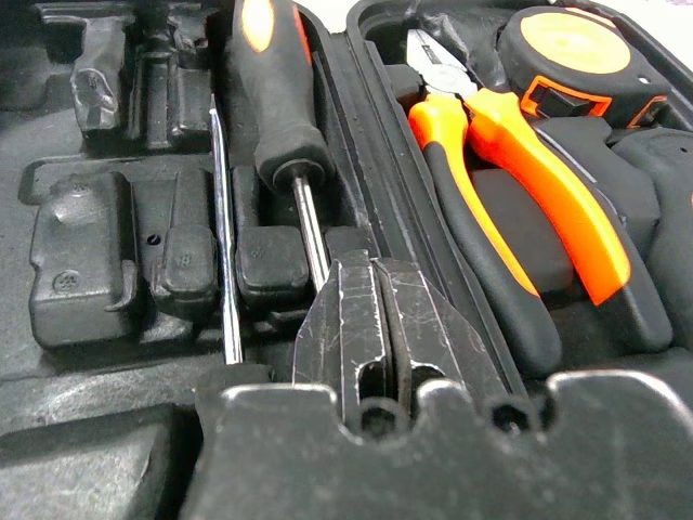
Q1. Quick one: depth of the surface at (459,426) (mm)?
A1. about 47 millimeters

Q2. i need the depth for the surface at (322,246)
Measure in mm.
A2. about 111 millimeters

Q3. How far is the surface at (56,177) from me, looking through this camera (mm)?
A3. about 136 millimeters

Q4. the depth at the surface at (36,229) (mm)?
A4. about 104 millimeters

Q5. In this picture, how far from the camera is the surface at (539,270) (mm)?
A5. about 123 millimeters

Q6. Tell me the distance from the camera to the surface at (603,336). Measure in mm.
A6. about 114 millimeters

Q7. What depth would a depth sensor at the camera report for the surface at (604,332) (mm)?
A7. about 115 millimeters

